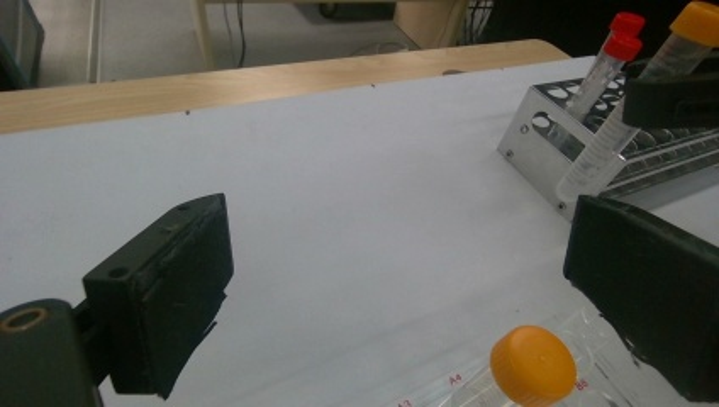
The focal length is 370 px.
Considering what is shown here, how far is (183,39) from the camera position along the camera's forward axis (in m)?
1.824

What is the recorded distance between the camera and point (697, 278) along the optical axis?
0.065 m

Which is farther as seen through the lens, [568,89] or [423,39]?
[423,39]

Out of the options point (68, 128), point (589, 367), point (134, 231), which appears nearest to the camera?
point (589, 367)

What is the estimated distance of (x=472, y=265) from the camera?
272 mm

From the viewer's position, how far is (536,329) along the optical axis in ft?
0.359

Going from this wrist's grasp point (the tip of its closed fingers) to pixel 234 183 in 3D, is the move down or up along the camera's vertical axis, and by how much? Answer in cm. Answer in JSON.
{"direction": "up", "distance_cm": 2.3}

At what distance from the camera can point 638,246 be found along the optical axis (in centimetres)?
7.6

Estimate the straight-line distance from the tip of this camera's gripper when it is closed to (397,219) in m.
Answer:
0.180

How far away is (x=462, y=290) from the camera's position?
257 mm

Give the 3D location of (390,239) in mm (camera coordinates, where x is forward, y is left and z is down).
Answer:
(278, -24, 27)

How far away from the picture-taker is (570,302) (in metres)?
0.262

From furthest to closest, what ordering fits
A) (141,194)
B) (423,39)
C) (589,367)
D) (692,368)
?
(423,39) → (141,194) → (589,367) → (692,368)

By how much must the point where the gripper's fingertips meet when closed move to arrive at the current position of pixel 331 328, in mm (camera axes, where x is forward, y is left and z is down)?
(112, 27, 69)

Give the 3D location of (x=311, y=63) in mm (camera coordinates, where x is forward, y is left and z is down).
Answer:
(478, 63, -182)

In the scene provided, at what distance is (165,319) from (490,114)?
416 mm

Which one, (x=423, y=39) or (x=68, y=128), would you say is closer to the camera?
(x=68, y=128)

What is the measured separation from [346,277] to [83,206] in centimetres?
19.4

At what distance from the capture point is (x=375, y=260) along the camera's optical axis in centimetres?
26.4

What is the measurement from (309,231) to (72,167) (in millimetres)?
191

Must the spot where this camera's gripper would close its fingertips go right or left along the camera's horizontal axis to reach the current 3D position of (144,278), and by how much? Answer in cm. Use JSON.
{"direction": "left", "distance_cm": 4.5}

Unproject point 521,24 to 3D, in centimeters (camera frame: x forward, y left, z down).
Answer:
(132.0, -58.5, -64.6)

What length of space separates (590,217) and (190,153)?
0.984 ft

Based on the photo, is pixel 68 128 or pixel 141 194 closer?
pixel 141 194

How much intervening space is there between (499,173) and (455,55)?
28.6cm

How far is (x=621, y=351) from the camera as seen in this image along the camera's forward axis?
0.788ft

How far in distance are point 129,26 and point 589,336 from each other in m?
2.293
